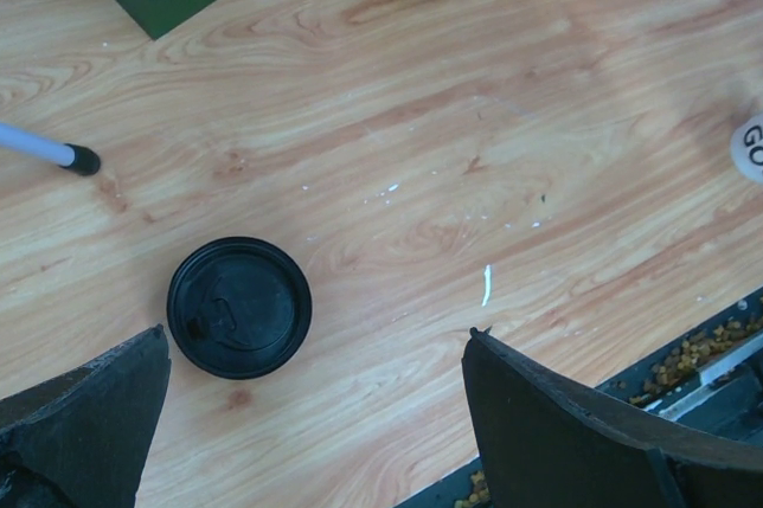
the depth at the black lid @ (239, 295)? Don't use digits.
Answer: three hundred forty-three millimetres
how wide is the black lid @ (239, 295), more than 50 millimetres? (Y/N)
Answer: Y
